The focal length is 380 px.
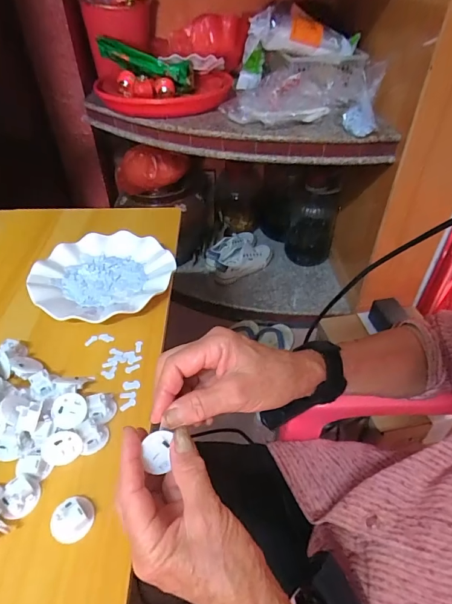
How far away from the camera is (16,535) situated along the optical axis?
0.988ft

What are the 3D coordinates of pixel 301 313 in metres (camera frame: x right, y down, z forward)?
(0.234, 0.037, 1.193)

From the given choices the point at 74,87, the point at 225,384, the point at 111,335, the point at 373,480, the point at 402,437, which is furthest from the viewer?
the point at 74,87

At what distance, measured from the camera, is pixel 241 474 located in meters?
0.441

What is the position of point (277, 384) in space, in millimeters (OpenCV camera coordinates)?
(41, 65, 301)

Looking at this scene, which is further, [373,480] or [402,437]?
[402,437]

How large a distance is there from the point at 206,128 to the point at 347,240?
58.2 centimetres

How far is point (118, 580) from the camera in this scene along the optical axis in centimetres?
28.8

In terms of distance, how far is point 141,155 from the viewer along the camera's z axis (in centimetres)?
111.4

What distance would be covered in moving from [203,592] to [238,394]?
0.123 meters

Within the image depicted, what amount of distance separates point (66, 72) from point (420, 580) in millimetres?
1276

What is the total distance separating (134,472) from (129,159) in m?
1.030

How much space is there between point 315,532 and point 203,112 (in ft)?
2.968

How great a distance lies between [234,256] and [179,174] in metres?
0.316

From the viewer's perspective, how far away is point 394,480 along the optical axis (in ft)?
1.138

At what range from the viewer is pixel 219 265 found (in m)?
1.266

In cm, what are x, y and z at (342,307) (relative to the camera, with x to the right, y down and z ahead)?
(35.7, 1.6, 116.8)

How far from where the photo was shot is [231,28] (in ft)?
3.314

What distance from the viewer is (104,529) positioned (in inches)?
12.25

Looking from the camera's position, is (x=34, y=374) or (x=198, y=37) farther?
(x=198, y=37)

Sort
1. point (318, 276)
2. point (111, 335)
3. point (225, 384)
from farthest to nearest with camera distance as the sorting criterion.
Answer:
point (318, 276)
point (111, 335)
point (225, 384)

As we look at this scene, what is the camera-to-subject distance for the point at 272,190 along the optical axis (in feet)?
4.497

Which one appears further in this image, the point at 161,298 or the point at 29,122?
the point at 29,122
